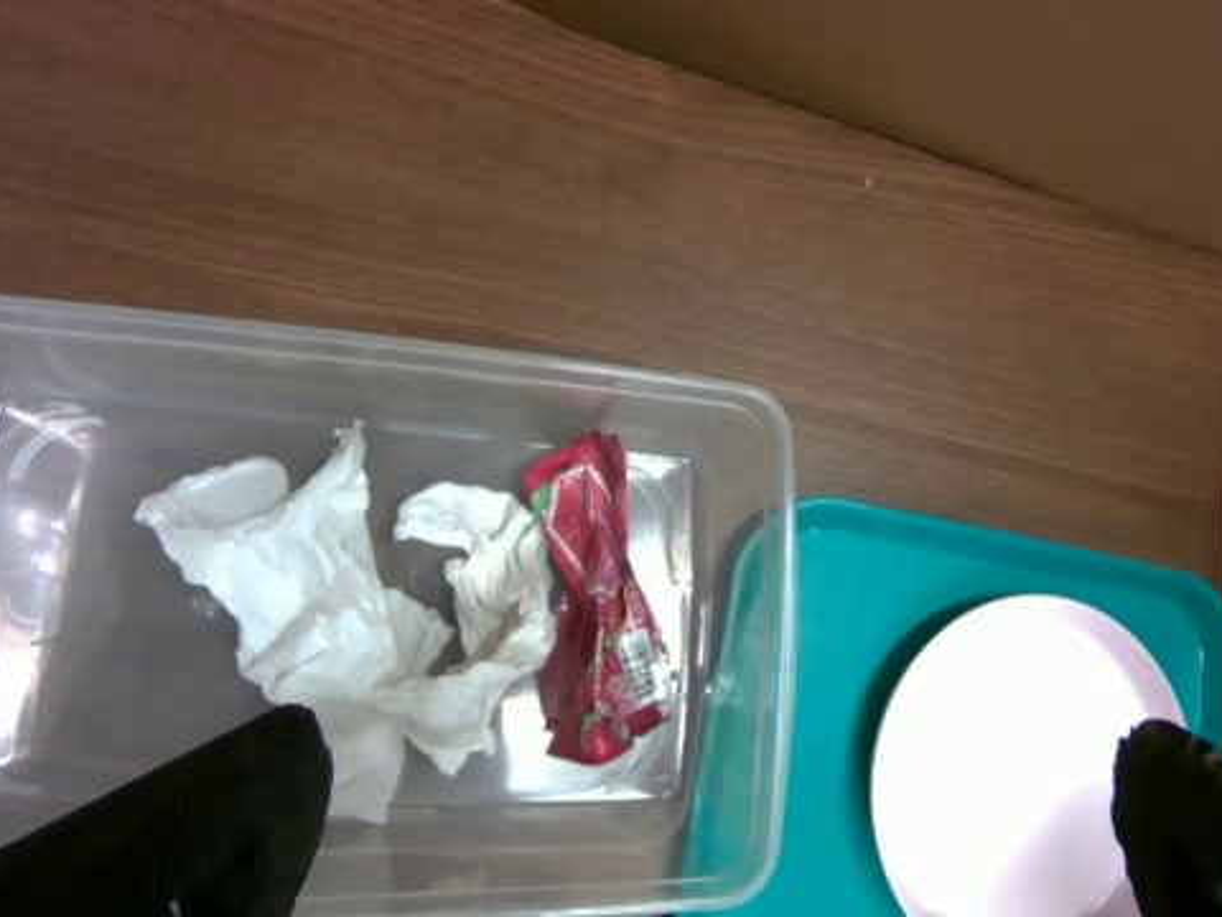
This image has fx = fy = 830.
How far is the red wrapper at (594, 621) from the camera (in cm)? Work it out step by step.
Physical size: about 13.0 cm
Edges: (569, 447), (615, 757)
Apparent size = sqrt((615 - 569)^2 + (757 - 447)^2) = 313 px
Distance = focal length * physical size / apparent size = 830 * 13.0 / 313 = 34.5 cm
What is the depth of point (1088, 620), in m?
0.432
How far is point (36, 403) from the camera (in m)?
0.333
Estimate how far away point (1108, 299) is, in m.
0.501
